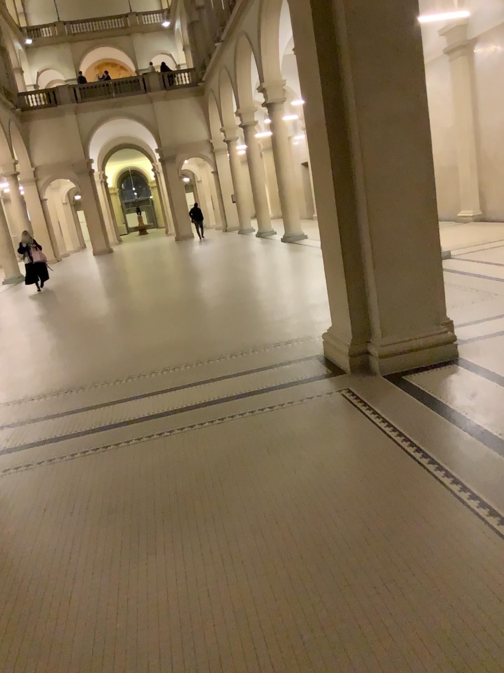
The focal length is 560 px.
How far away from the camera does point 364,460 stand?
3279 millimetres

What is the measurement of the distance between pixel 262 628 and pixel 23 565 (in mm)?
1373

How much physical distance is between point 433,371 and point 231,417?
1677 mm

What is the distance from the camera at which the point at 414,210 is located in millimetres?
4496

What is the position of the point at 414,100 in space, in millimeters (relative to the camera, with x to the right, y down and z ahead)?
(1287, -1797, 4375)

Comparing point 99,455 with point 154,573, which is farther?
point 99,455

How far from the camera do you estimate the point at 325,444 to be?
357cm

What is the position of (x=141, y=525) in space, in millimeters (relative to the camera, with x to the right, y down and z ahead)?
(-584, 1053, 2988)

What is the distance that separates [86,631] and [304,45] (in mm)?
4211

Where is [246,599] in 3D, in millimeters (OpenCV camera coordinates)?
(-17, 1115, 2303)

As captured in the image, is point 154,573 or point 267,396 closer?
point 154,573

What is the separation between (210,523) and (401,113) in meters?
3.32

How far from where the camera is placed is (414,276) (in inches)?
181

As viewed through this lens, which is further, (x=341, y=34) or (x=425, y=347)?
(x=425, y=347)

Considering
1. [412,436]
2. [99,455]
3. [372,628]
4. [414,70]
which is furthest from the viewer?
[414,70]

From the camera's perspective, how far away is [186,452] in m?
3.82

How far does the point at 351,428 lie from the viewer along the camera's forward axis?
373 centimetres

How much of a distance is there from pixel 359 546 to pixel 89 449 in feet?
7.67

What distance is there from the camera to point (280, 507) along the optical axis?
2947 mm

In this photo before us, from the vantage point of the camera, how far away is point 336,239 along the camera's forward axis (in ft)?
15.4

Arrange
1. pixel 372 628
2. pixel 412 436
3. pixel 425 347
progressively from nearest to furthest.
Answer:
1. pixel 372 628
2. pixel 412 436
3. pixel 425 347

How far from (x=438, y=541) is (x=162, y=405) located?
9.25ft

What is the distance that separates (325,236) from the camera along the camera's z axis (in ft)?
15.5
